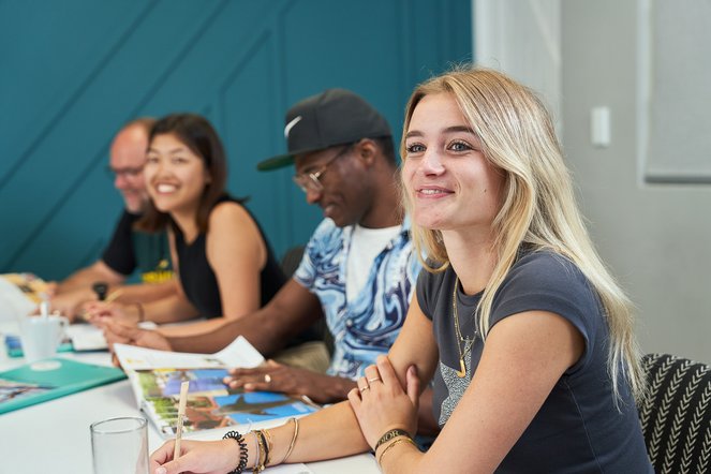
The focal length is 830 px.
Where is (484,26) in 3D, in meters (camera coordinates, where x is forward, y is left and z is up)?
(3.98, -0.62, 1.01)

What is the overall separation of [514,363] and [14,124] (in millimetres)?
2978

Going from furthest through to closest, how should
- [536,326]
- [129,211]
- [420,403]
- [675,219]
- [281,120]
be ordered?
[281,120] > [129,211] > [675,219] > [420,403] > [536,326]

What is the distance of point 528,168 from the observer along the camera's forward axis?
1210 millimetres

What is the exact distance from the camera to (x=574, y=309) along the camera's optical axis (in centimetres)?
110

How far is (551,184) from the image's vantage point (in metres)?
1.23

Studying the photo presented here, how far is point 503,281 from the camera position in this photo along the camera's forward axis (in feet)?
3.93

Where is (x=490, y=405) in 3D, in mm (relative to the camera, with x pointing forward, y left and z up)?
(1092, -178, -223)

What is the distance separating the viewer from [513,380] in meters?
1.09

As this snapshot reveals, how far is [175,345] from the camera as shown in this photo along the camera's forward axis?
2.03 metres

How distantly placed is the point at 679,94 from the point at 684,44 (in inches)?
6.2

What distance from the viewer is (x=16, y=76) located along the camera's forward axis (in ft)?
11.4

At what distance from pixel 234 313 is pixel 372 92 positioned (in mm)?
2006

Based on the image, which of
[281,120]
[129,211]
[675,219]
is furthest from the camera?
[281,120]

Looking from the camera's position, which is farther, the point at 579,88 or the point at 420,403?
the point at 579,88

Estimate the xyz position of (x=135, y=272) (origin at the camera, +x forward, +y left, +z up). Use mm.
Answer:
(3682, 978, -160)

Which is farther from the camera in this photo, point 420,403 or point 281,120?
point 281,120

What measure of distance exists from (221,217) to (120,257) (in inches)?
36.6

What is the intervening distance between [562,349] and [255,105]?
294 cm

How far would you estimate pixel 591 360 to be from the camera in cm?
115

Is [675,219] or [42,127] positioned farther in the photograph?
[42,127]

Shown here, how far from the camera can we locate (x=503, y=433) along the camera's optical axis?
1.09m

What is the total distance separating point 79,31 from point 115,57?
18cm
